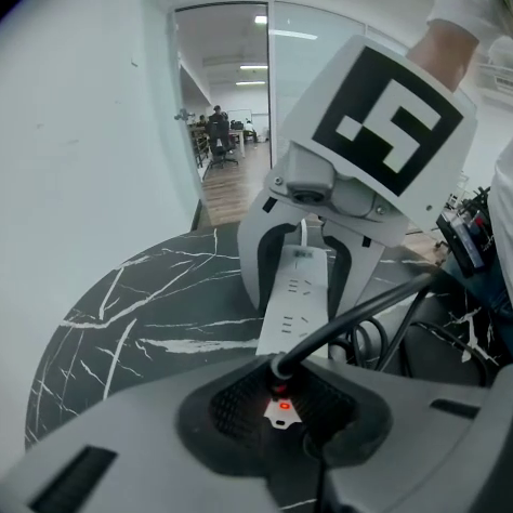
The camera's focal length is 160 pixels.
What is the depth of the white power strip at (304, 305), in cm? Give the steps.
True size ≈ 5.2 cm
Edge pixels: (271, 297), (327, 311)
Size in the image = √((327 - 271)² + (311 - 297)²) = 58 px
Depth = focal length · true size / size in the image = 160 · 5.2 / 58 = 14.3 cm
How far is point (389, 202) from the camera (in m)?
0.08
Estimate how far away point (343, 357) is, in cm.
13.8
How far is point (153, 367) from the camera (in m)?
0.13
